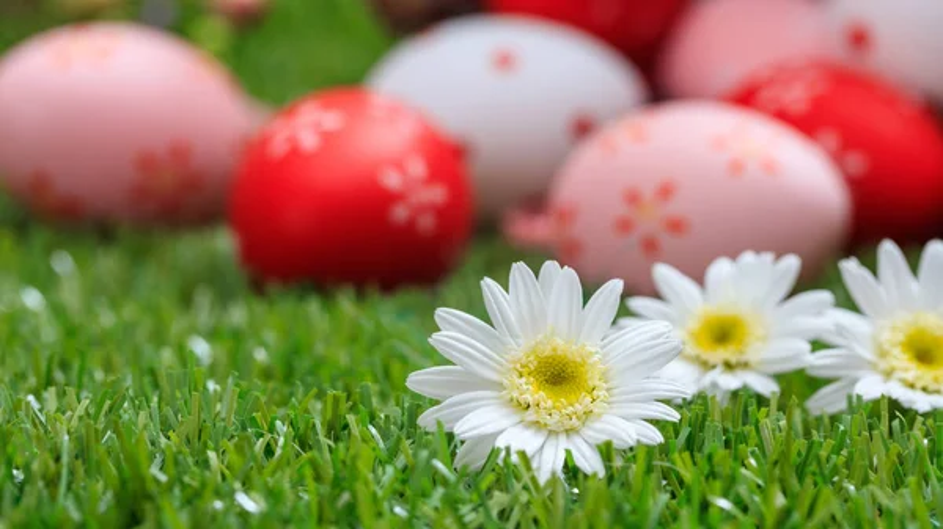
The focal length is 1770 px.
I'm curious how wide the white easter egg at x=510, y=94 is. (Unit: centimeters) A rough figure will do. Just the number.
5
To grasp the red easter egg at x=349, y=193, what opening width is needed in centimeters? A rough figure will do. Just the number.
4
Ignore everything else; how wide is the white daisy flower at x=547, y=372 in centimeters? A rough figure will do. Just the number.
4
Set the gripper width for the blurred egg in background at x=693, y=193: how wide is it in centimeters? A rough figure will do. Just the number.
4
